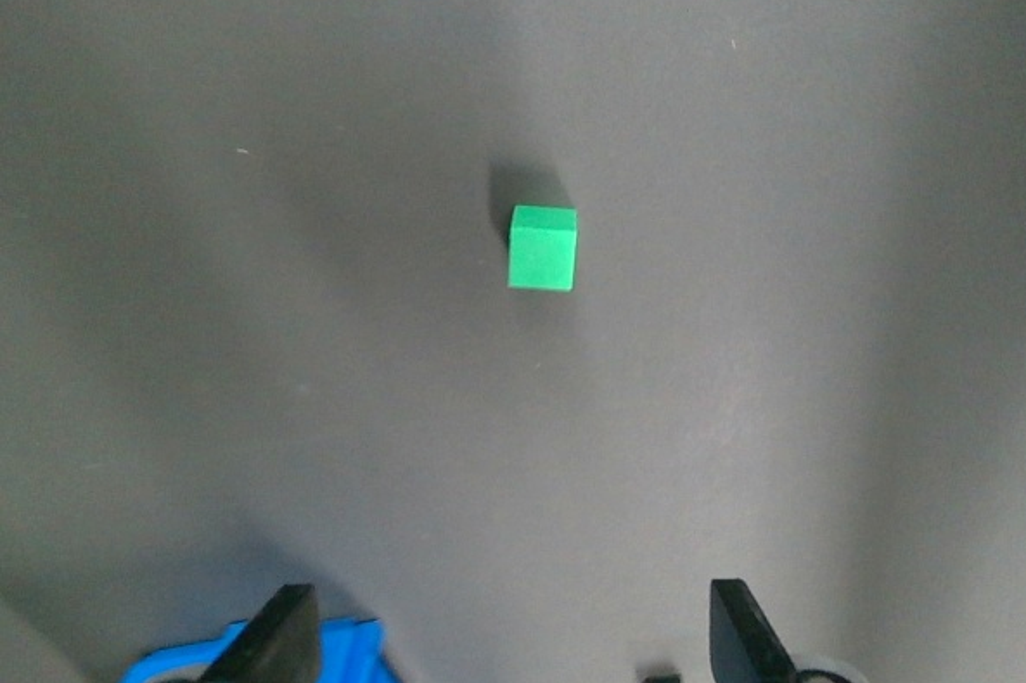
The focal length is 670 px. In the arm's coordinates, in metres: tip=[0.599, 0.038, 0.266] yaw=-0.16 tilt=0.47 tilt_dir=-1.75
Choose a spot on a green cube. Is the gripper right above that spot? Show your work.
Green cube: pixel (544, 230)
Going straight down, the gripper lands at: (542, 253)
Gap right in the image: about 0.001 m
Gap up in the image: about 0.012 m
Image right, in the arm's axes = (cos(yaw), sin(yaw)) = (cos(-0.16), sin(-0.16)) = (0.987, -0.159)
Image up, in the arm's axes = (-sin(yaw), cos(yaw)) = (0.159, 0.987)
Move = gap right * image right + gap up * image up = 0.001 * (0.987, -0.159) + 0.012 * (0.159, 0.987) = (0.003, 0.012) m
New position = tip + move = (0.599, 0.038) + (0.003, 0.012) = (0.602, 0.050) m
Distance to move = sqrt(0.003^2 + 0.012^2) = 0.012 m
Lined up (within 0.02 m)? 0.012 < 0.02, so yes
